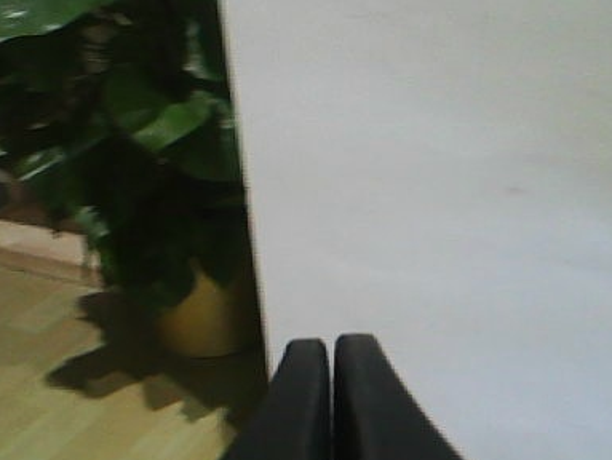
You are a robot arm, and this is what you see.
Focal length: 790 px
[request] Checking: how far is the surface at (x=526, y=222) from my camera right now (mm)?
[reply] 1055 millimeters.
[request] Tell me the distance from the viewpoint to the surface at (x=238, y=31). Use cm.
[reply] 116.0 centimeters.
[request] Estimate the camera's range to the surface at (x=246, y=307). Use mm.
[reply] 1748 millimeters.
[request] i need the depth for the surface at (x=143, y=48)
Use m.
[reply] 1.463 meters.
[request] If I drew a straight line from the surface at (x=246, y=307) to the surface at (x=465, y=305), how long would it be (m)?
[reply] 0.692 meters.
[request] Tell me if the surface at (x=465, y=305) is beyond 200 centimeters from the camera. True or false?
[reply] False.
